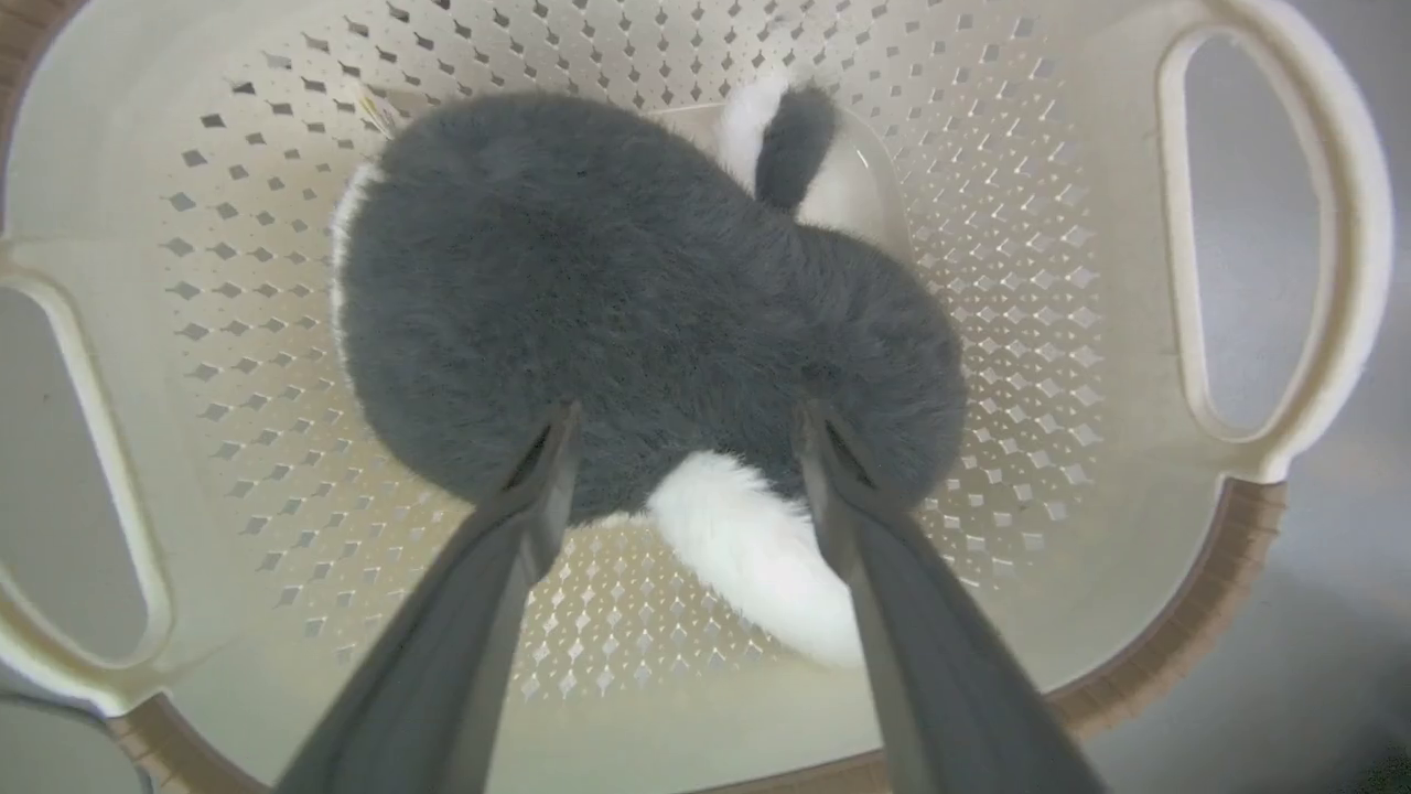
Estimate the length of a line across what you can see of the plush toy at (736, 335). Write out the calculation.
Real size ≈ 20.8 cm
Edges: (364, 165), (961, 439)
Size in pixels = √((961 - 364)² + (439 - 165)²) = 657 px
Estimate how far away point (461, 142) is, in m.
0.149
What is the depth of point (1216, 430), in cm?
13.1
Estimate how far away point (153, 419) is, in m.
0.147
